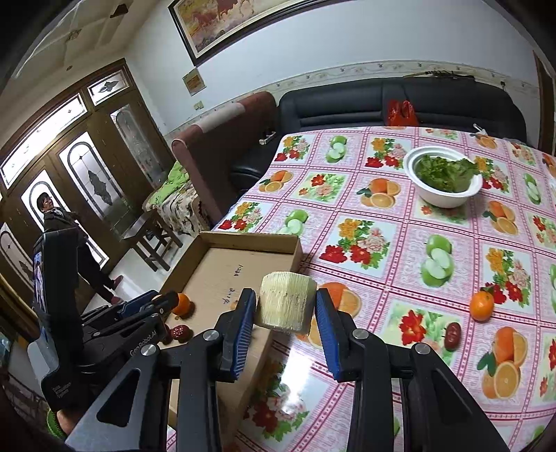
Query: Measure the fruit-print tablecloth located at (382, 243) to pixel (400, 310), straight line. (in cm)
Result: about 10.5 centimetres
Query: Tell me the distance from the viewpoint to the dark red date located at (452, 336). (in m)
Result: about 0.151 metres
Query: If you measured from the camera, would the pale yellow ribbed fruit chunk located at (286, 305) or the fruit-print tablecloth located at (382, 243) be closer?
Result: the pale yellow ribbed fruit chunk
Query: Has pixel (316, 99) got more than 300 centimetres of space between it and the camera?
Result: no
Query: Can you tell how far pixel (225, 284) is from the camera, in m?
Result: about 0.322 metres
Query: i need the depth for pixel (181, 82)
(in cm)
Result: about 184.5 centimetres
